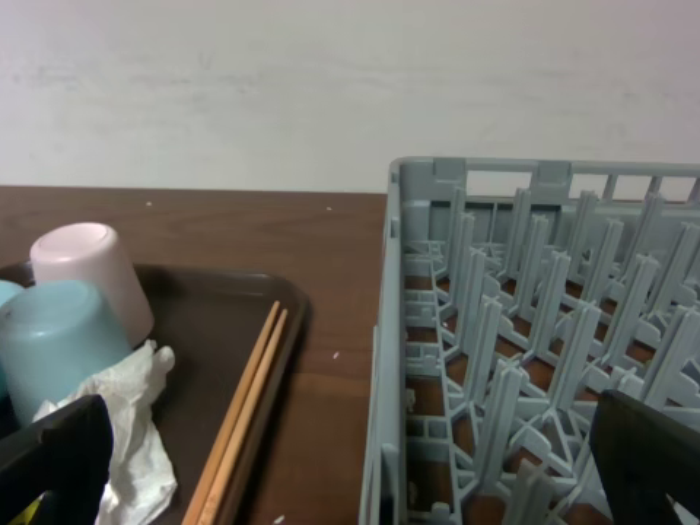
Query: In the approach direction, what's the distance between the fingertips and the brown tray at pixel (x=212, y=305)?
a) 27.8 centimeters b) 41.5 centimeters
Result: a
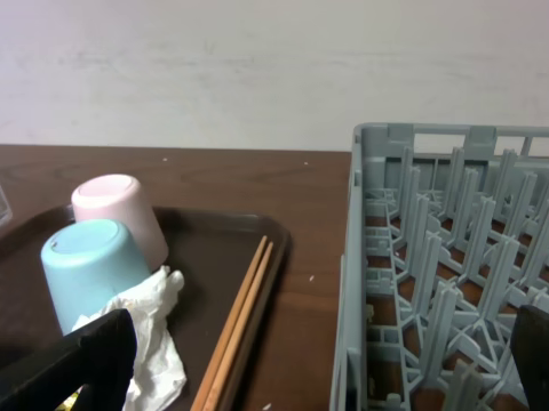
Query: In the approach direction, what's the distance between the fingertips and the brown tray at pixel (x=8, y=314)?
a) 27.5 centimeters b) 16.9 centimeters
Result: b
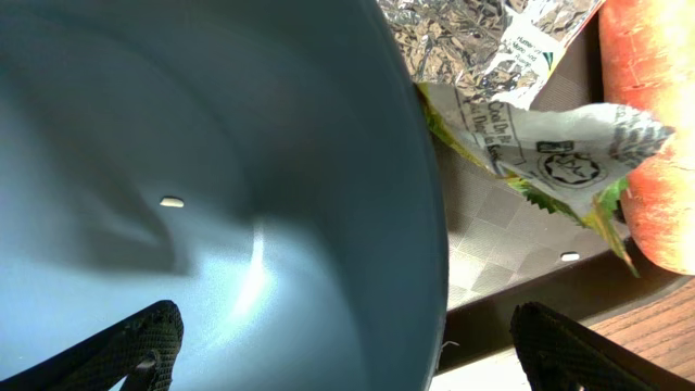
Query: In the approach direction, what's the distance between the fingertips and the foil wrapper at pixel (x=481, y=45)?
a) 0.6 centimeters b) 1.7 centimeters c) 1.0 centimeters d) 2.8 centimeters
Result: d
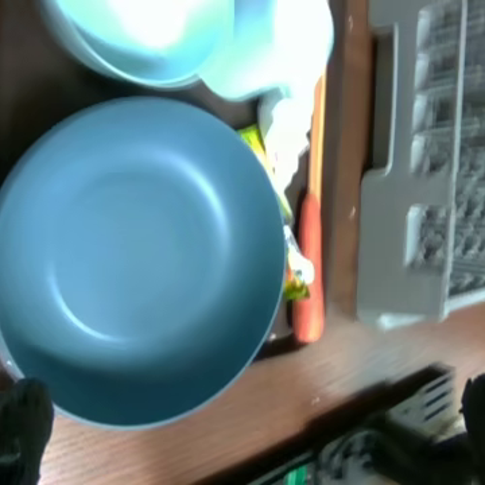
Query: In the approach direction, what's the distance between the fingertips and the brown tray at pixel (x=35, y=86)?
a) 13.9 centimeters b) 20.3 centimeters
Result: b
